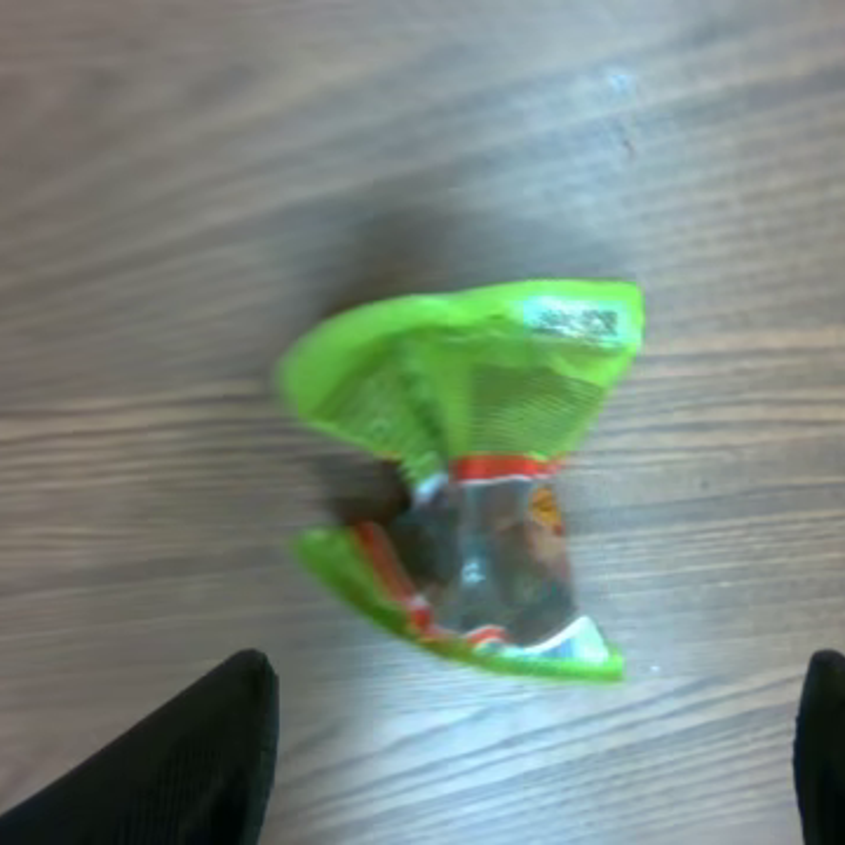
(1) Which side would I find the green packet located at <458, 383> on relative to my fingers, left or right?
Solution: left
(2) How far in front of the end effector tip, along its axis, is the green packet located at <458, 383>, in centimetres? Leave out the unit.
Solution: 18.2
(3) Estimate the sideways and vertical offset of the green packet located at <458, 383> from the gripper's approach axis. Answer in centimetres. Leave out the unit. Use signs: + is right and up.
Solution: [-2.4, -3.6]
